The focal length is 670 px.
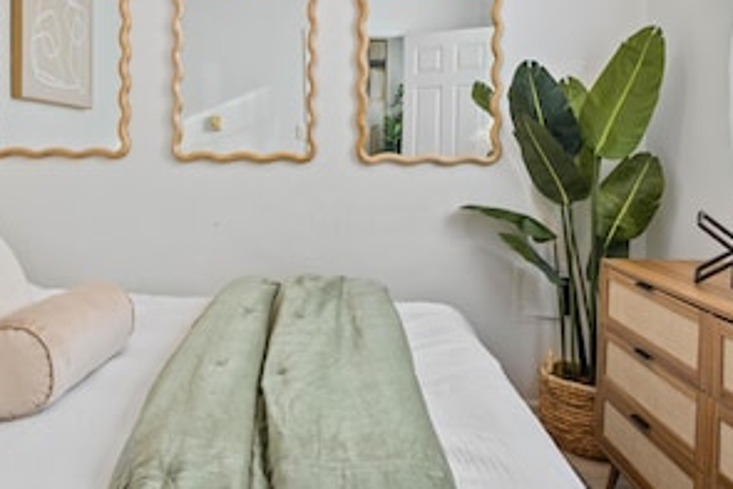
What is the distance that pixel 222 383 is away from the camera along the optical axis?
139cm

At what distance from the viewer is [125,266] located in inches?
108

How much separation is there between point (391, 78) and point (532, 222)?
79 cm

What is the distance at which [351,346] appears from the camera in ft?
5.42

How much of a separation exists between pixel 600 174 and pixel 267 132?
1.32 m

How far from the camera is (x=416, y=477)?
111 centimetres

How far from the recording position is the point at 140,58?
259 centimetres

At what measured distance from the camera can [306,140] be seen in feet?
8.78

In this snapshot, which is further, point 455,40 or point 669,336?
point 455,40

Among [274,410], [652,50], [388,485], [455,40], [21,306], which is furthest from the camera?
[455,40]

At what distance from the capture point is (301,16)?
8.53 ft

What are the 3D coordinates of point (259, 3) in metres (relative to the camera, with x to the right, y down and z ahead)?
(-0.44, -0.99, 2.58)

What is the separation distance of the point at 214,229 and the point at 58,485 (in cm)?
163

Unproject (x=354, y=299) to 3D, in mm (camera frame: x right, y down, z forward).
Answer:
(-43, 147, 2040)

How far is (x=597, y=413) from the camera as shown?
2365mm

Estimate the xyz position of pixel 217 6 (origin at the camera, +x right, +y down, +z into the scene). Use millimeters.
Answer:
(-610, -978, 2577)

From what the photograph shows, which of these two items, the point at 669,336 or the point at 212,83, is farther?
the point at 212,83

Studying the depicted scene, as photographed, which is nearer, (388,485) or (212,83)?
(388,485)

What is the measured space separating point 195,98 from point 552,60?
4.83ft

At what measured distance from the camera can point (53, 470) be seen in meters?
1.21

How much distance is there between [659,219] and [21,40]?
105 inches

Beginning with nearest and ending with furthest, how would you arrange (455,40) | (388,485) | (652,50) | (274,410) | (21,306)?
(388,485) → (274,410) → (21,306) → (652,50) → (455,40)

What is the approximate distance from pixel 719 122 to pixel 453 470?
1.67 meters
